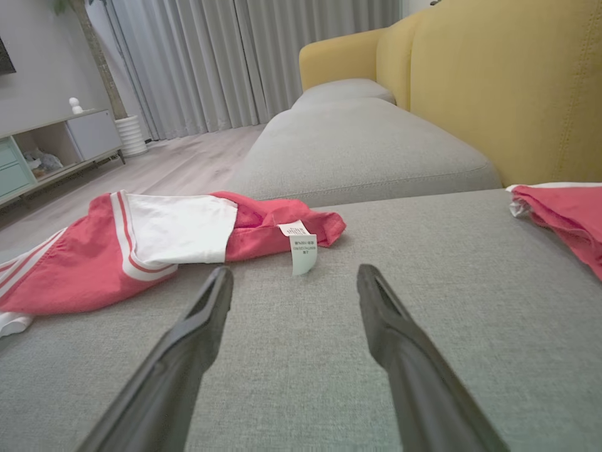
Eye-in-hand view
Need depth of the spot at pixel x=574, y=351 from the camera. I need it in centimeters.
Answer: ~16.9 centimeters.
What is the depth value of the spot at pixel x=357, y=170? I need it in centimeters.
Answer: ~60.2 centimeters.
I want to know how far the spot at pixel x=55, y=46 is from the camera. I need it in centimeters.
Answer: ~261.3 centimeters.
